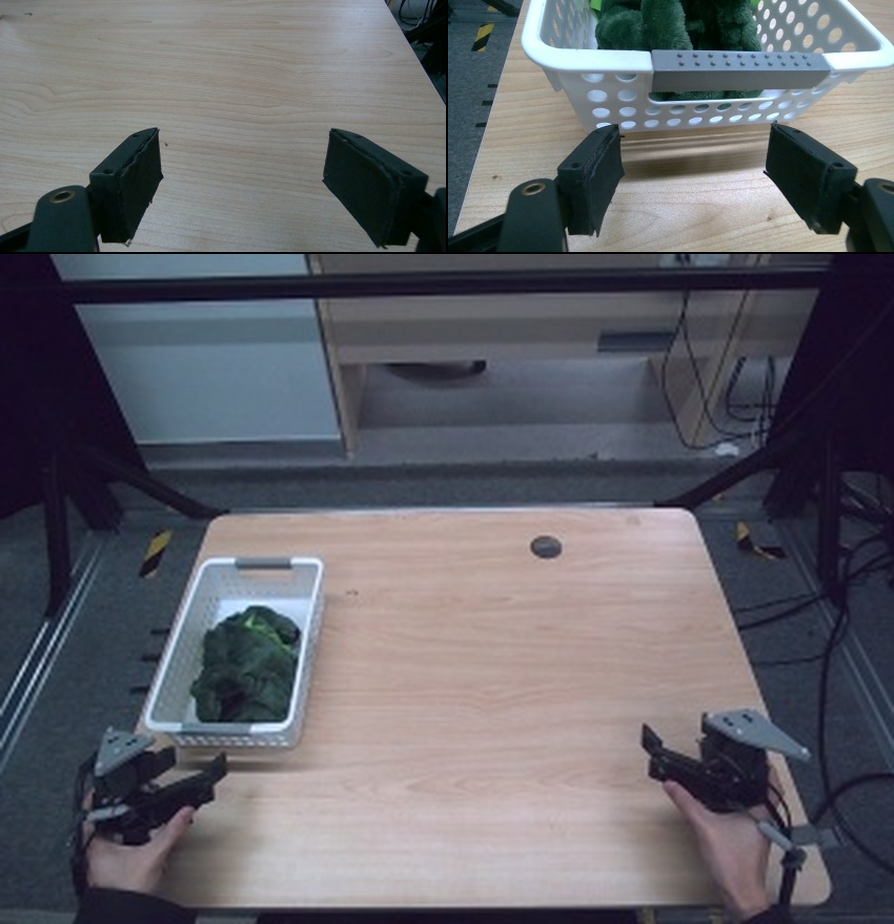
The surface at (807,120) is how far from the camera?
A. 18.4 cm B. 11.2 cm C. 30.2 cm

A

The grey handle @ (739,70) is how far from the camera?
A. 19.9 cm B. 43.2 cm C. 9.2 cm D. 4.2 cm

C

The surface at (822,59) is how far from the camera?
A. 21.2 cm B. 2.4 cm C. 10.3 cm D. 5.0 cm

C

